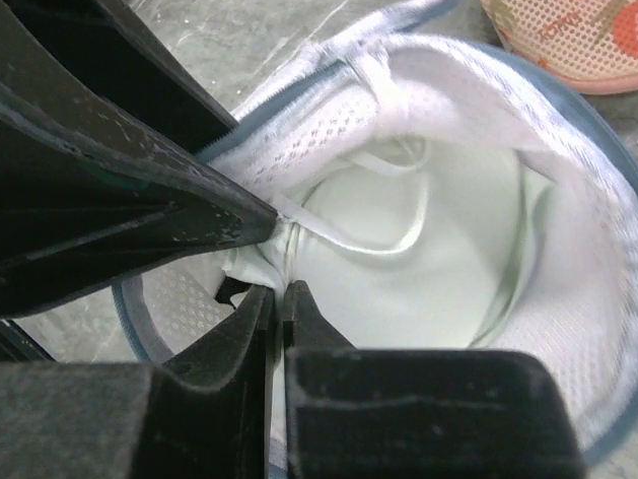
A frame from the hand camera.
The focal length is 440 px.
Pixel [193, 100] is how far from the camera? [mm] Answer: 121 mm
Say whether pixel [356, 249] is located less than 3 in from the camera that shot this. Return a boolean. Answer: false
